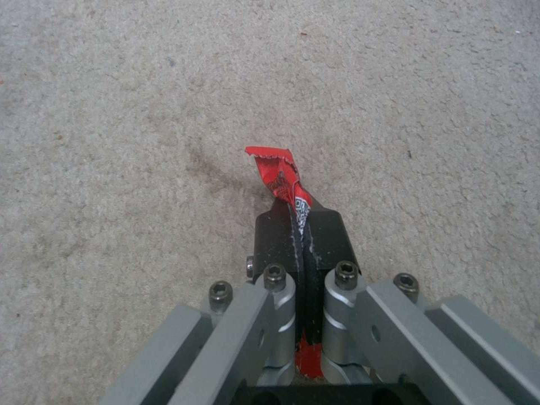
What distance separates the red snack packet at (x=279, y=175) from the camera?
~14.4 centimetres
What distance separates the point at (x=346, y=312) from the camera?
~9.0 centimetres
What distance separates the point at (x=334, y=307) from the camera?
~9.2 centimetres
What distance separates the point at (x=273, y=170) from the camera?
~14.7 centimetres
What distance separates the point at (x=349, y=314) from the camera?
~9.0 centimetres
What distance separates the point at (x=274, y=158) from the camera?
~14.5 centimetres
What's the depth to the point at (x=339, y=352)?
~9.7 centimetres
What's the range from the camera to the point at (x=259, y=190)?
~18.1 centimetres
